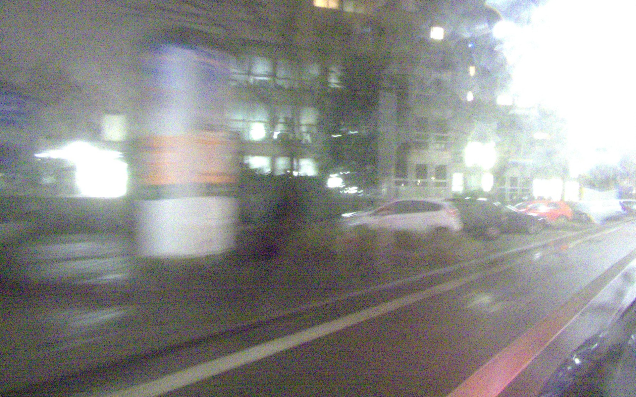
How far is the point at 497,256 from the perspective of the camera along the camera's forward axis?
865 centimetres

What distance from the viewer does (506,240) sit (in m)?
11.6

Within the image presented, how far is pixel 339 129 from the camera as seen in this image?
1572cm

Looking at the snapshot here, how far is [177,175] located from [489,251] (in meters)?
7.91

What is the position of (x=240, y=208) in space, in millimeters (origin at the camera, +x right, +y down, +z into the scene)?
(-2642, 482, 11891)

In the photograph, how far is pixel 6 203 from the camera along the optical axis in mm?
9001

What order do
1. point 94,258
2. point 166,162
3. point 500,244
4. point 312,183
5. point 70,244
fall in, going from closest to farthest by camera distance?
1. point 166,162
2. point 94,258
3. point 70,244
4. point 500,244
5. point 312,183

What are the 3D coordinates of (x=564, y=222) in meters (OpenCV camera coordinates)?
(12.51, 1.34, 16.38)

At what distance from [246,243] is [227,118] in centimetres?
311

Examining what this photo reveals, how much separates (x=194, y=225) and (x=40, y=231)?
323 inches

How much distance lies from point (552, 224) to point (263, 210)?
46.7 ft

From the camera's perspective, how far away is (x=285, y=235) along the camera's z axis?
7.96 meters

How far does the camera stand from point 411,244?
773 centimetres

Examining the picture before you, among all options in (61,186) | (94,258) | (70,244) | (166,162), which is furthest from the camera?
(61,186)

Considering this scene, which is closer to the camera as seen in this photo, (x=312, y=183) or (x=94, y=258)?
(x=94, y=258)

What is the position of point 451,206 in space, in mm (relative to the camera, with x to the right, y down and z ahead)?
(4274, 344, 10220)

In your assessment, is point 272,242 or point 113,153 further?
point 113,153

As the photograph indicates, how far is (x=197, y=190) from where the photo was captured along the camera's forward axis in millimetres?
5791

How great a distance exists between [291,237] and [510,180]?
39.5 m

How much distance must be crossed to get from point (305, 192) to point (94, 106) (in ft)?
27.9

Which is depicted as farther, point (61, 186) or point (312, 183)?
point (61, 186)

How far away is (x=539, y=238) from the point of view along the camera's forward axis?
492 inches

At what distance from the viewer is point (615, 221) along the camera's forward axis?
70.6ft
